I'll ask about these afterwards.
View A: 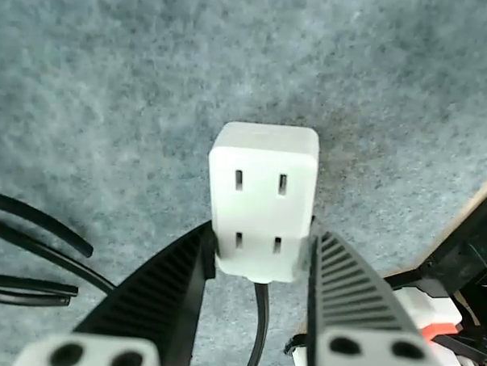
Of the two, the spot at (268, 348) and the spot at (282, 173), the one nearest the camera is the spot at (282, 173).
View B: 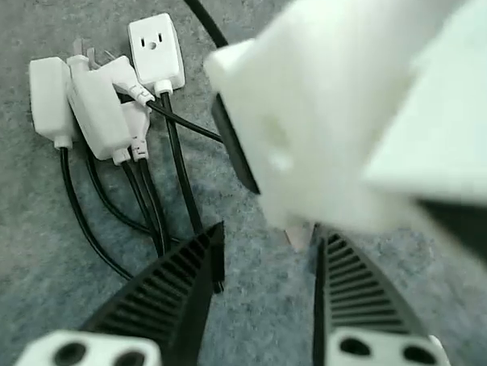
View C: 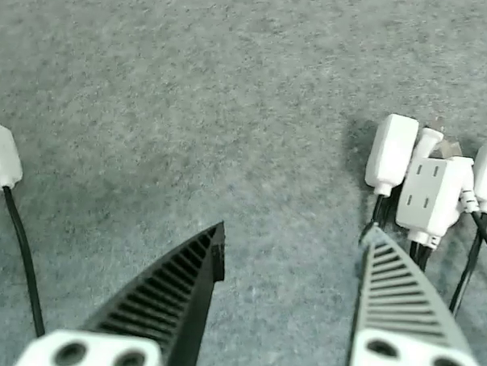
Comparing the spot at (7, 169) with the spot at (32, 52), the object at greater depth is the spot at (32, 52).
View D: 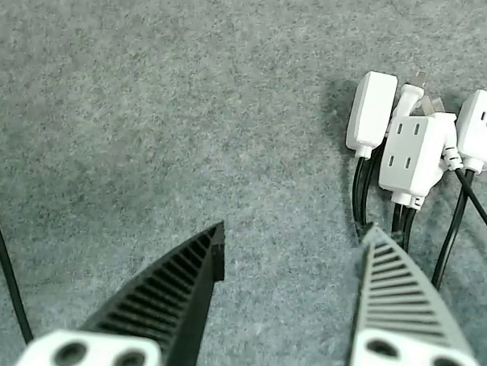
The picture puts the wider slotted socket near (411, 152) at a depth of 22.5 centimetres.
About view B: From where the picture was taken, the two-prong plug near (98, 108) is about 20.9 centimetres away.
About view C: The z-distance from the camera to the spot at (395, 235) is 25.5 centimetres.
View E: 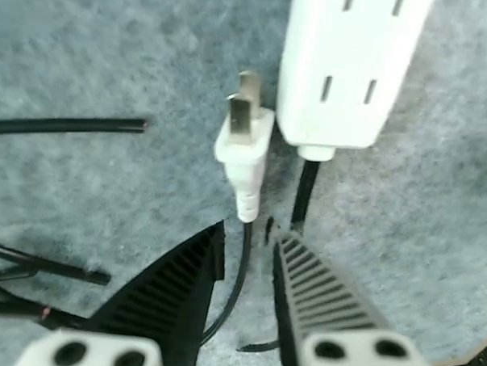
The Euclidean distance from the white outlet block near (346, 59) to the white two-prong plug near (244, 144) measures 3.3 centimetres.
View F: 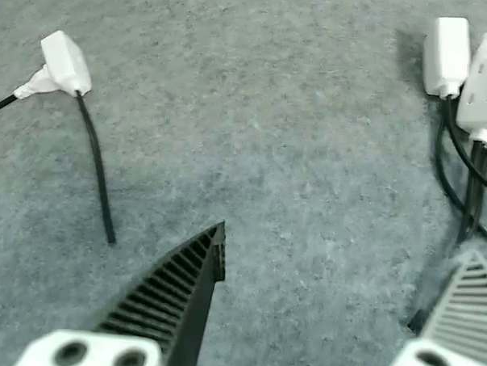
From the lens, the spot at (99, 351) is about 7.3 centimetres away.
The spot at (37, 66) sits 31.9 centimetres from the camera.
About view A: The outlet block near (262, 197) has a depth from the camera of 10.9 centimetres.
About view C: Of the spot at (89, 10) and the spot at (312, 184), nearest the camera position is the spot at (312, 184).
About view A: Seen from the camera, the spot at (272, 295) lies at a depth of 19.8 centimetres.
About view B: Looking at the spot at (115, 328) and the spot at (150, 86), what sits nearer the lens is the spot at (115, 328).
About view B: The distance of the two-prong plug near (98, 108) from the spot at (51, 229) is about 8.2 centimetres.
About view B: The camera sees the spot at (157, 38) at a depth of 23.6 centimetres.
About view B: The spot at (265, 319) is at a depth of 19.7 centimetres.
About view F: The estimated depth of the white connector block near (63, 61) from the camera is 28.0 centimetres.
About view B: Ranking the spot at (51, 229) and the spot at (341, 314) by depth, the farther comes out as the spot at (51, 229).
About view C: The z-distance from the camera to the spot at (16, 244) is 26.3 centimetres.
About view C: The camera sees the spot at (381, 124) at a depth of 25.8 centimetres.
